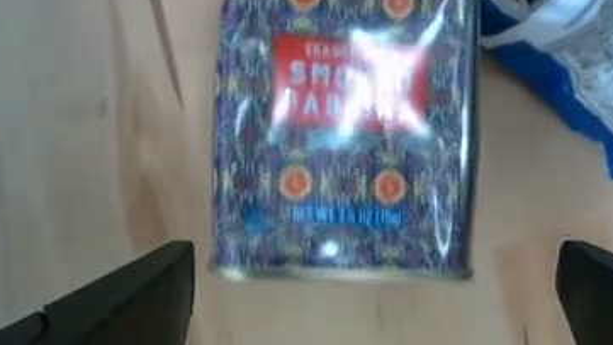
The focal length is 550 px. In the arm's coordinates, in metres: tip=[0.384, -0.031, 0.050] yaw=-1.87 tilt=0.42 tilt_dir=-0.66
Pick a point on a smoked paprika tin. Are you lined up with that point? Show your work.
Smoked paprika tin: at (347, 133)
Where the gripper would land: (362, 252)
Error right in the image ≈ -0.003 m
Error up in the image ≈ 0.027 m
Image right, in the arm's axes = (cos(yaw), sin(yaw)) = (cos(-1.87), sin(-1.87)) = (-0.295, -0.956)
Image up, in the arm's axes = (-sin(yaw), cos(yaw)) = (0.956, -0.295)
Move = error right × image right + error up × image up = -0.003 × (-0.295, -0.956) + 0.027 × (0.956, -0.295) = (0.027, -0.005) m
Goal = tip + move = (0.384, -0.031) + (0.027, -0.005) = (0.411, -0.036) m
Length of the move = √(0.027² + (-0.005)²) = 0.027 m
Lined up (within 0.02 m)? 0.027 ≥ 0.02, so no
